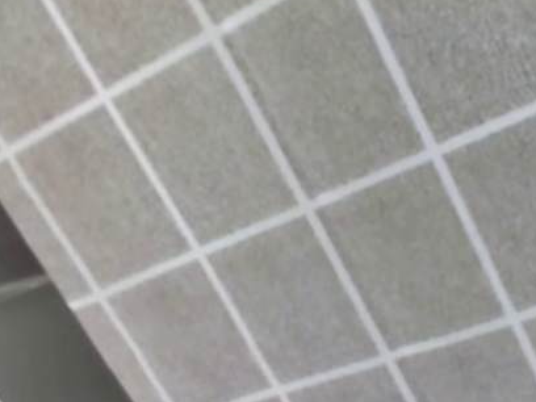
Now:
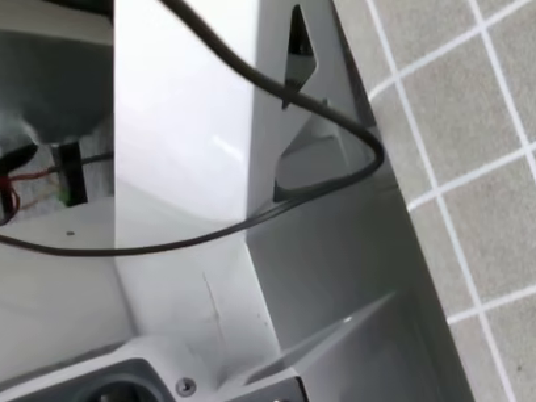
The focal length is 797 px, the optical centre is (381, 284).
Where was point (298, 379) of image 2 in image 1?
out of view
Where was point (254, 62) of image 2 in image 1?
out of view
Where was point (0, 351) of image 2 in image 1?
out of view
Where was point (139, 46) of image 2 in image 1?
out of view
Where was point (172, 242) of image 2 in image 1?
out of view
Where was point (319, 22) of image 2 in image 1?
out of view
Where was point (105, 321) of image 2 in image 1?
out of view
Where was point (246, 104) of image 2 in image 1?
out of view
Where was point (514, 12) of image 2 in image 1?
out of view
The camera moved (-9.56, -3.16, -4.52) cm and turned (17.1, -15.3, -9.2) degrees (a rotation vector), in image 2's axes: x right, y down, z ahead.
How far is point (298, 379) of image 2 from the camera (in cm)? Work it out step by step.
Same point in image 1: out of view, so can't triangulate
Depth ~ 35.6 cm
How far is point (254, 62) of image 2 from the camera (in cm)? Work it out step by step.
Same point in image 1: out of view, so can't triangulate
Depth ~ 40.8 cm
